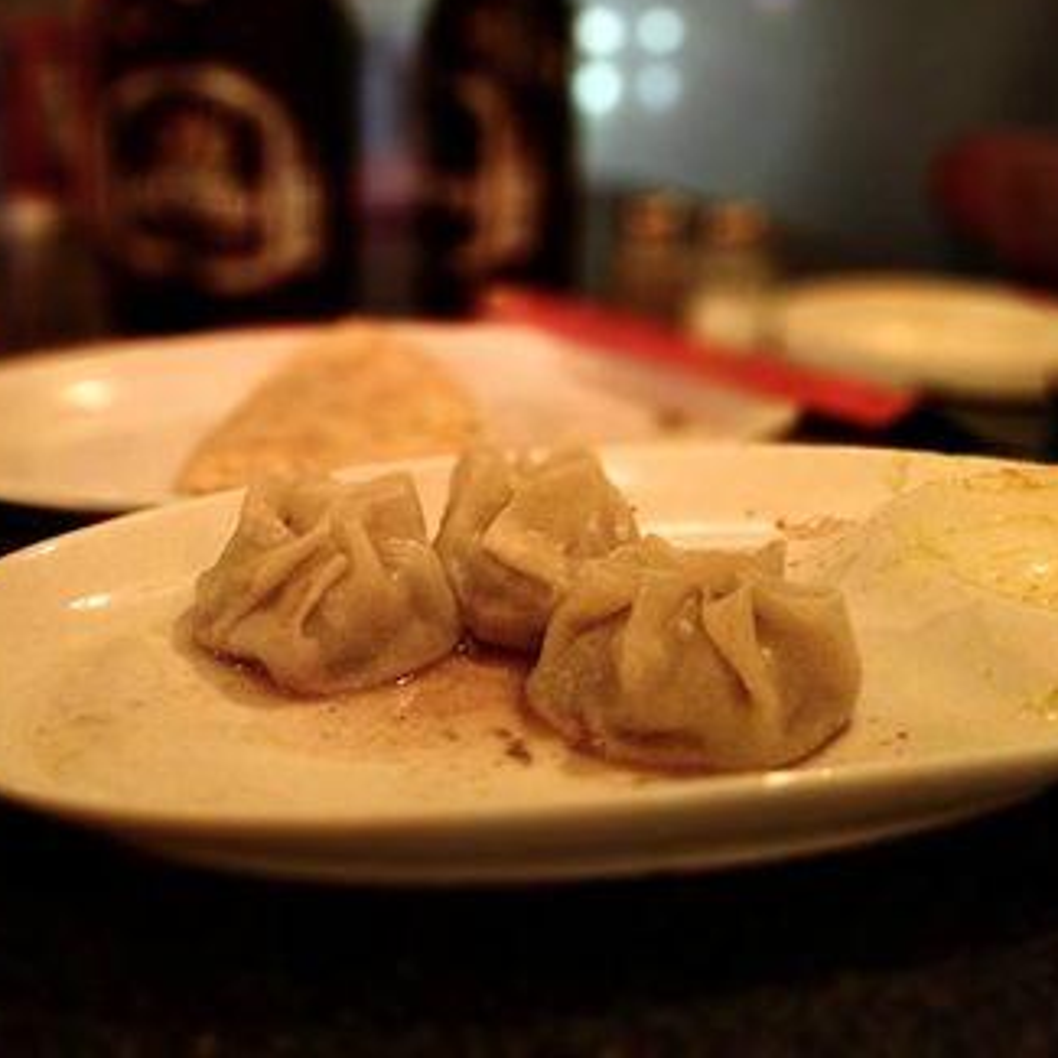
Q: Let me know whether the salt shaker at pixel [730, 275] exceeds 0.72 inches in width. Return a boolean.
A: true
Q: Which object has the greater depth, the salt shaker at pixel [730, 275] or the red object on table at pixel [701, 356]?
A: salt shaker
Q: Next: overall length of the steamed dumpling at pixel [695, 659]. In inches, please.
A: 2.4
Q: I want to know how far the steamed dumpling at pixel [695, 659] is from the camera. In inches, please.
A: 15.9
